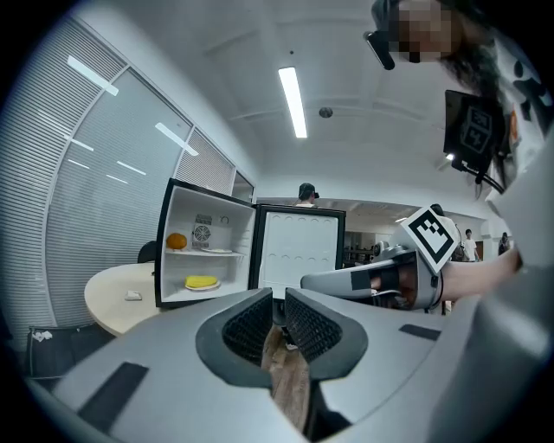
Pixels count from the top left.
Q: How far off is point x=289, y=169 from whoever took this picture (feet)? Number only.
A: 9.8
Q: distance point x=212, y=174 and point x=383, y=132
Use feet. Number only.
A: 11.7
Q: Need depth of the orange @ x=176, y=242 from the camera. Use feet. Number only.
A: 1.5
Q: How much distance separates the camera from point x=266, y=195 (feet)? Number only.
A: 10.0
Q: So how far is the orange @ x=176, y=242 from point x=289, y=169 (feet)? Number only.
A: 9.7
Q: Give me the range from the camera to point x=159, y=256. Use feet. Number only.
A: 1.1
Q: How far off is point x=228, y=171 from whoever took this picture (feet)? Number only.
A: 6.9
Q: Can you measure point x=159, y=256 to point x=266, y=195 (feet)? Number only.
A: 9.3
